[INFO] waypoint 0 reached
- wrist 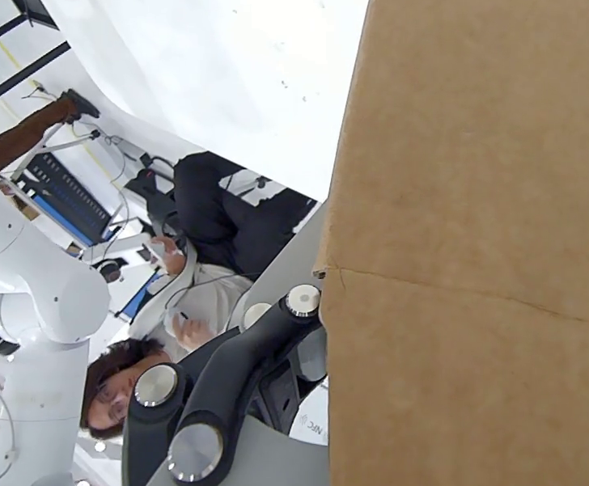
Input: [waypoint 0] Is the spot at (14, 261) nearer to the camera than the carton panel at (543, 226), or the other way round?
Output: the carton panel at (543, 226)
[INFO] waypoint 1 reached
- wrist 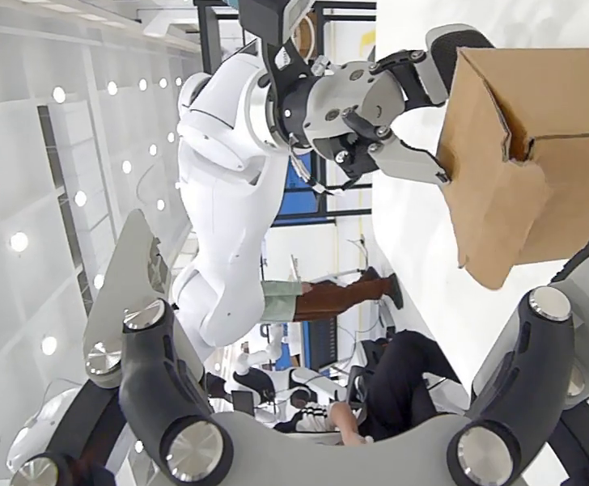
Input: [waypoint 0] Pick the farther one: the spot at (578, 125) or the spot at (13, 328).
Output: the spot at (13, 328)
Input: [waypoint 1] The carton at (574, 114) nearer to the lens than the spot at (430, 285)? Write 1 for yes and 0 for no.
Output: 1
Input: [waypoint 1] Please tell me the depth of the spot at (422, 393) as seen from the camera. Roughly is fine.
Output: 116 centimeters
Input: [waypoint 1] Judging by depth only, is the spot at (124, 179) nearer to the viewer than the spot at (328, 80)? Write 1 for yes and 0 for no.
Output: 0
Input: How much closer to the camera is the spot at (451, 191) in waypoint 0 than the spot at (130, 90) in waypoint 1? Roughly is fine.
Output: 531 centimeters
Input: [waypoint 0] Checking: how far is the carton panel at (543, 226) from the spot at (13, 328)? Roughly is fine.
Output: 57 centimeters
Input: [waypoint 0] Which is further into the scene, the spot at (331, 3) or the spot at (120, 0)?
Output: the spot at (120, 0)
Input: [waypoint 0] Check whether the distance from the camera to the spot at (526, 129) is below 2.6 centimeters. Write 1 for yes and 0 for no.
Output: 0
